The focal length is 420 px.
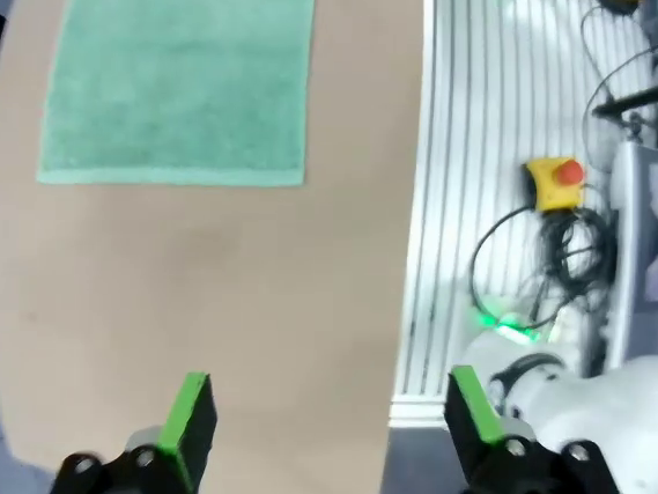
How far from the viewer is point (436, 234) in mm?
623

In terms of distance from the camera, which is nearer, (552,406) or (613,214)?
(552,406)

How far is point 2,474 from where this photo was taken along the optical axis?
138.6 cm

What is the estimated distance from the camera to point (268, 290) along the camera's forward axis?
47.8 centimetres

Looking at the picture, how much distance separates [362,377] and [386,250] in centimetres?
15.8

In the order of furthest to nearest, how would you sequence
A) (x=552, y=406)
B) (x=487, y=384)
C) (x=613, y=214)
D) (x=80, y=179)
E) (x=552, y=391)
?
(x=613, y=214) > (x=487, y=384) > (x=80, y=179) > (x=552, y=391) > (x=552, y=406)

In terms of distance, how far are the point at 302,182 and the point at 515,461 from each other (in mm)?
405

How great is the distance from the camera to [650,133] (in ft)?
1.957

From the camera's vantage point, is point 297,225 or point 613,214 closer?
point 297,225

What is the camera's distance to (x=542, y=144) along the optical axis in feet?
2.037

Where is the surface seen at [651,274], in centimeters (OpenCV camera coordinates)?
(58.0, 4.4, 59.6)

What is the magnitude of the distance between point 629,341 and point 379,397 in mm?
490

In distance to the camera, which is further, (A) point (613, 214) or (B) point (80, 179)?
(A) point (613, 214)

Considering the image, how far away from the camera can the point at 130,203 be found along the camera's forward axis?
0.458 metres

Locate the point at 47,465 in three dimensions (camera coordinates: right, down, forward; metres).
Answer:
(-0.439, 0.334, 0.484)

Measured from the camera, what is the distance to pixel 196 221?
1.527 feet

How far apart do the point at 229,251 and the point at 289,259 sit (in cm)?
7.0

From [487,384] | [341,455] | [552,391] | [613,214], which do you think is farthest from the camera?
[613,214]

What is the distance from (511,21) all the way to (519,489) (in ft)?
2.399

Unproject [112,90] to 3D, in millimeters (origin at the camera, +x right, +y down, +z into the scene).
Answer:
(-264, -193, 443)

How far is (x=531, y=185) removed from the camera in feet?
2.052

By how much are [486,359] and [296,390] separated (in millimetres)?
292

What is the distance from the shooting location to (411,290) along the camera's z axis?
0.631 metres
